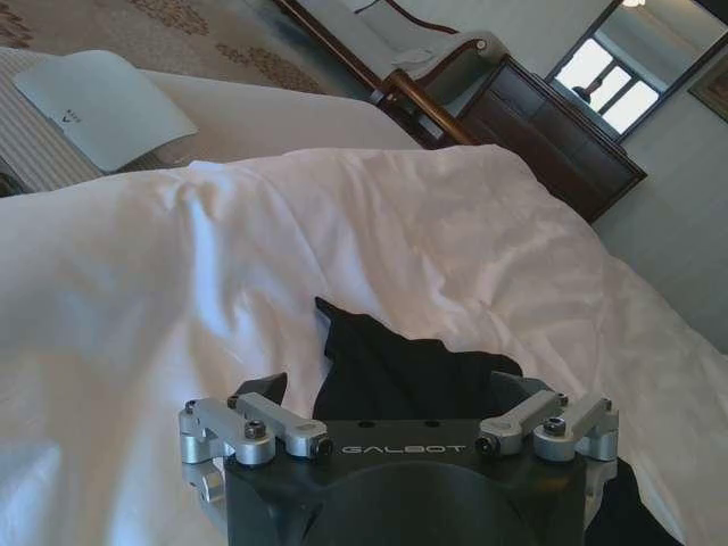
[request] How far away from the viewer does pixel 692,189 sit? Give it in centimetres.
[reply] 296.1
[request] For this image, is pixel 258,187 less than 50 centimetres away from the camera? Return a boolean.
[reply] true
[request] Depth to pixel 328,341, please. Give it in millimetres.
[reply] 352
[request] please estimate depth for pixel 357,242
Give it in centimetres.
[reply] 44.0
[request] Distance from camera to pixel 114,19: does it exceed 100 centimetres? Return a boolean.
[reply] true
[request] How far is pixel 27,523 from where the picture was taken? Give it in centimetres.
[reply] 18.9
